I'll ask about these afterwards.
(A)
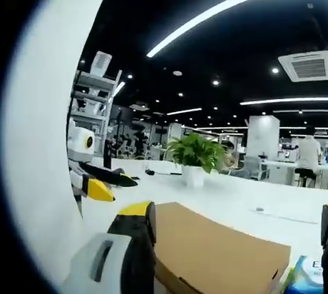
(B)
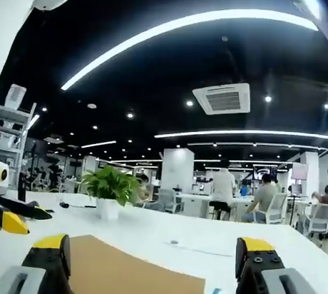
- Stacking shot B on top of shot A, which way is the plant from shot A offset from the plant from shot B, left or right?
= right
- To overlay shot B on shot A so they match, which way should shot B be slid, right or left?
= right
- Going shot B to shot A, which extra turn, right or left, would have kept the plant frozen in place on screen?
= right
